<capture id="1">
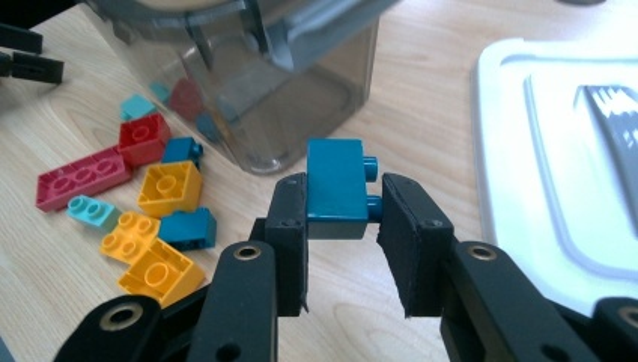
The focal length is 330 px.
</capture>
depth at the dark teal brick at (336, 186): 0.10m
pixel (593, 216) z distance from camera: 0.18m
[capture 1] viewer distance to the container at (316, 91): 0.20m
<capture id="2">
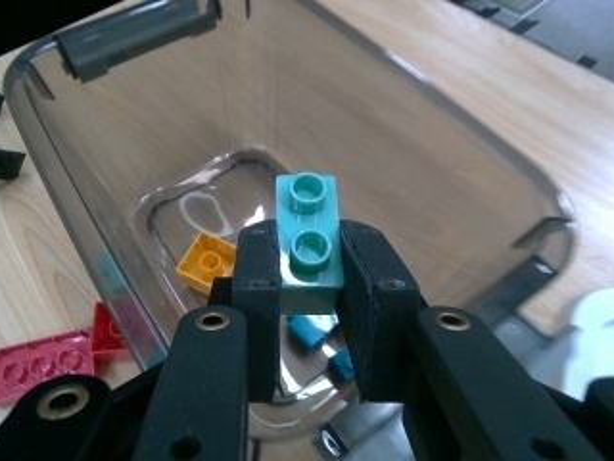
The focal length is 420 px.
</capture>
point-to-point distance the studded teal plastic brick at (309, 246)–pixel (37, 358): 0.22m
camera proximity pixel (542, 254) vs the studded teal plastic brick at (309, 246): The studded teal plastic brick at (309, 246)
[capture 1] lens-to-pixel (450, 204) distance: 0.21m
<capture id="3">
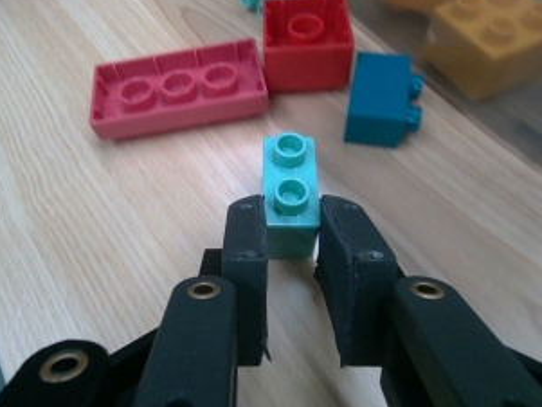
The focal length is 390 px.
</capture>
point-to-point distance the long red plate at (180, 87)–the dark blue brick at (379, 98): 0.07m
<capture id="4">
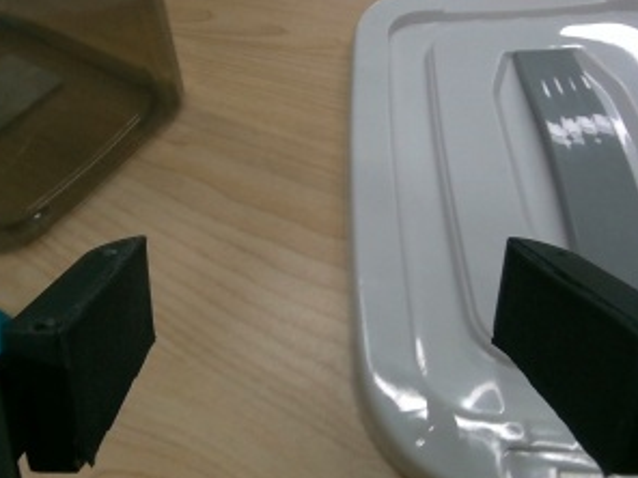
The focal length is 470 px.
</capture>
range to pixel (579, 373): 0.07m
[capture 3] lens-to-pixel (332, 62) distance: 0.14m
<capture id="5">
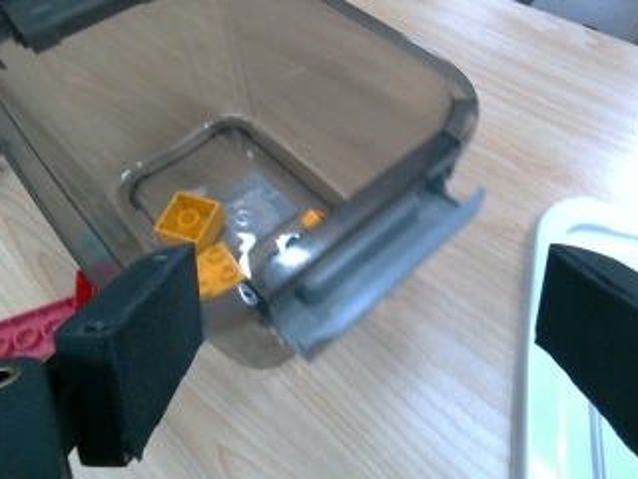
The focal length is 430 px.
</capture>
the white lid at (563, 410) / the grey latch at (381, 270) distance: 0.15m
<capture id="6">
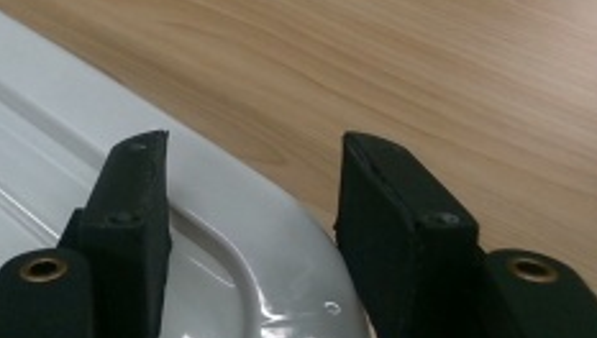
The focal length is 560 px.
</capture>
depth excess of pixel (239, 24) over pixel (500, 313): 0.24m
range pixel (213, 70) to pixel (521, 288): 0.24m
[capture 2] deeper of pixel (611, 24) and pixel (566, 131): Pixel (611, 24)
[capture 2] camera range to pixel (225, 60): 0.28m
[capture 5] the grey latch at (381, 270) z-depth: 0.15m
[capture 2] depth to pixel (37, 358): 0.23m
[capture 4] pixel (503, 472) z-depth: 0.13m
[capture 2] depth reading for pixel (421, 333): 0.07m
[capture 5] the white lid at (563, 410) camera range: 0.22m
